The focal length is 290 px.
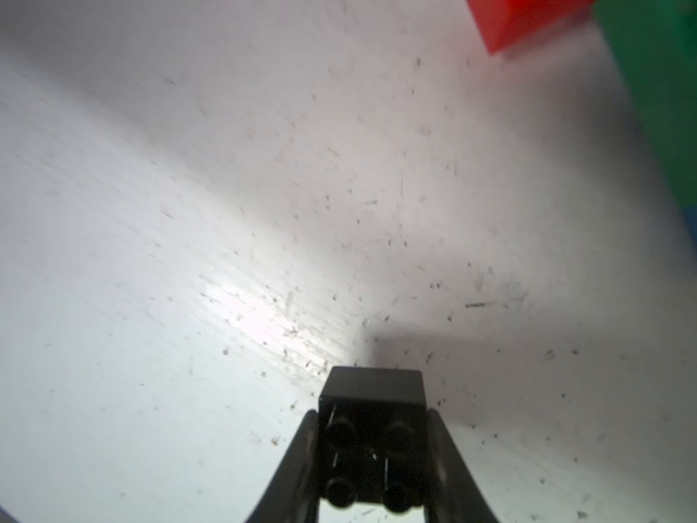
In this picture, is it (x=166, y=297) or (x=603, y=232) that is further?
(x=166, y=297)

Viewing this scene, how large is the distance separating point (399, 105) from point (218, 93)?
0.075m

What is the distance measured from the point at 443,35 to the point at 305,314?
0.377ft

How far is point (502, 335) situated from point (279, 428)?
0.101 meters

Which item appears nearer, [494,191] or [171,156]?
[494,191]

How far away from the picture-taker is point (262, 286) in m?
0.128

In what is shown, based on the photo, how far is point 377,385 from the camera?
0.306ft

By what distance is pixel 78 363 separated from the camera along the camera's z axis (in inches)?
5.81

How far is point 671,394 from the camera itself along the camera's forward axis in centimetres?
9.9

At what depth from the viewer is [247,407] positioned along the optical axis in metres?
0.133

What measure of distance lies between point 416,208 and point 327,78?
0.195 feet

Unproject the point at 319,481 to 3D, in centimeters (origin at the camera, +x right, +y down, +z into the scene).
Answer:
(-0.8, 5.9, 8.6)

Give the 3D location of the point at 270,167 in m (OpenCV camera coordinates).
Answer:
(-0.031, -0.036, 0.123)

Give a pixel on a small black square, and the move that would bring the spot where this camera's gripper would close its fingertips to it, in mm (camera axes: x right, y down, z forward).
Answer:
(372,391), offset (-1, -13, -5)

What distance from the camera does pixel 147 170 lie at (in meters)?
0.134

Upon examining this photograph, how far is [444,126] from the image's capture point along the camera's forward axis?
0.109 meters

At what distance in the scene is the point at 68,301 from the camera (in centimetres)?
14.7

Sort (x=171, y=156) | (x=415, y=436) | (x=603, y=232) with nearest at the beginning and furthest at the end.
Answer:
1. (x=415, y=436)
2. (x=603, y=232)
3. (x=171, y=156)
